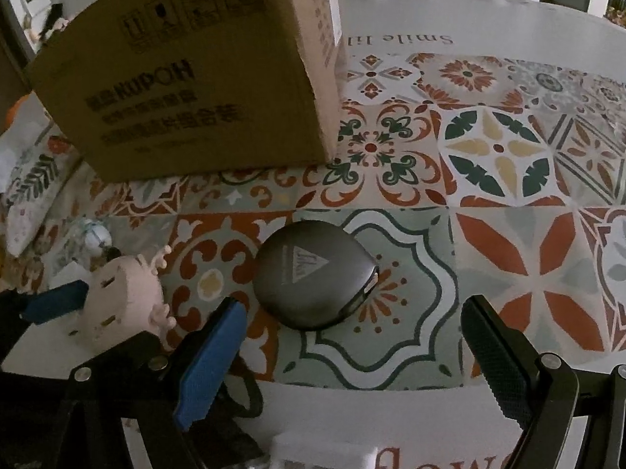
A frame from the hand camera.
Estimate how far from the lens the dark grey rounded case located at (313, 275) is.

0.129m.

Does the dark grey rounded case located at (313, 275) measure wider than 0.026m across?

Yes.

